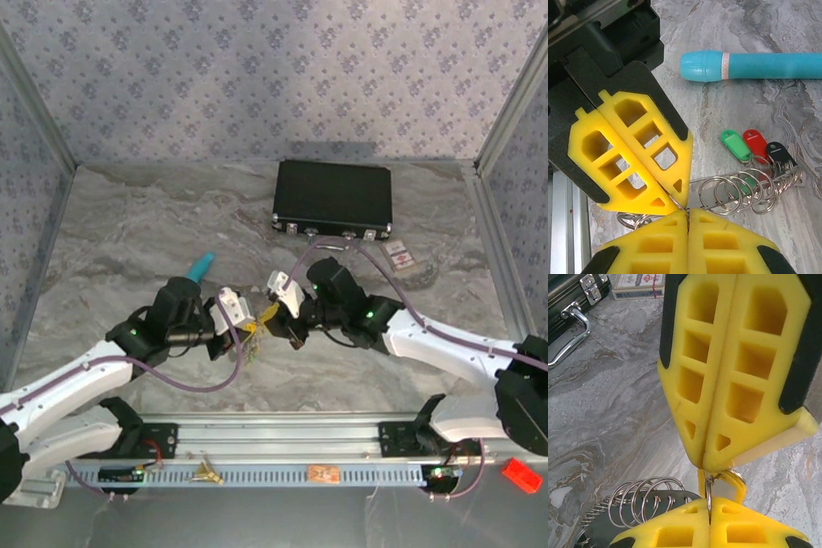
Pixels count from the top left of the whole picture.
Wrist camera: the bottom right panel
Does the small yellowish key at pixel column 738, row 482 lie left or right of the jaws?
right

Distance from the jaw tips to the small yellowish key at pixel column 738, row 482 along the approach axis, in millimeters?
11

